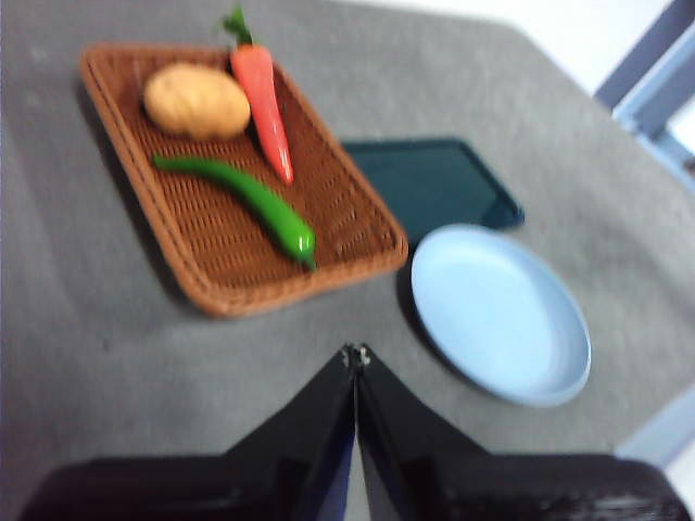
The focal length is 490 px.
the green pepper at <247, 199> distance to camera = 42.4cm.
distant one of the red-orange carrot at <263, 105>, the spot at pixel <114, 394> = The red-orange carrot at <263, 105>.
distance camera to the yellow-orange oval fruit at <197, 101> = 43.1cm.
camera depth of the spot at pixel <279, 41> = 66.2cm.
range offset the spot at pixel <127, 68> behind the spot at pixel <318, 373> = 32.8cm.
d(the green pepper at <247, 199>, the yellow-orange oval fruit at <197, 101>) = 9.7cm.
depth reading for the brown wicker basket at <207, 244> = 40.5cm.
